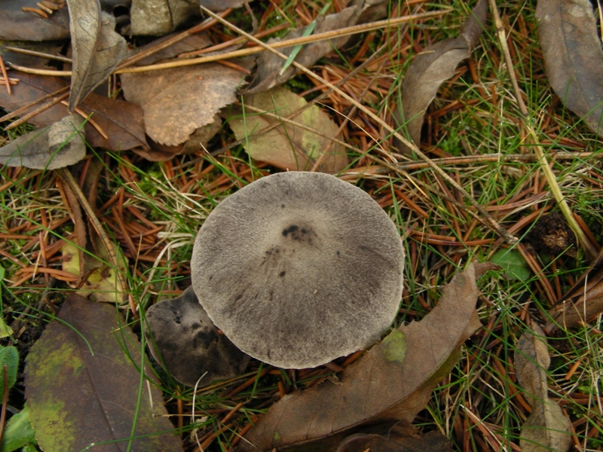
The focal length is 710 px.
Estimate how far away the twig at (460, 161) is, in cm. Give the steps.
Edge pixels: (352, 169), (602, 151)
Real size: about 10.9 cm
Size in pixels = sqrt((602 - 352)^2 + (169 - 151)^2) = 251 px
Distance from the camera = focal length * real size / size in pixels = 710 * 10.9 / 251 = 30.8 cm
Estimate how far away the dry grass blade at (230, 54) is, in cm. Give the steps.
Edge pixels: (19, 51), (449, 9)
Real size: about 20.0 cm
Size in pixels = sqrt((449 - 19)^2 + (51 - 9)^2) = 432 px
Distance from the camera = focal length * real size / size in pixels = 710 * 20.0 / 432 = 32.9 cm
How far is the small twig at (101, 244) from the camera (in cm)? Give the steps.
Edge pixels: (67, 168), (90, 297)
Real size: about 5.4 cm
Size in pixels = sqrt((90 - 67)^2 + (297 - 168)^2) = 131 px
Distance from the camera = focal length * real size / size in pixels = 710 * 5.4 / 131 = 29.3 cm
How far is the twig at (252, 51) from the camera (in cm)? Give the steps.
Edge pixels: (11, 67), (449, 12)
Real size: about 20.5 cm
Size in pixels = sqrt((449 - 11)^2 + (67 - 12)^2) = 441 px
Distance from the camera = focal length * real size / size in pixels = 710 * 20.5 / 441 = 33.0 cm
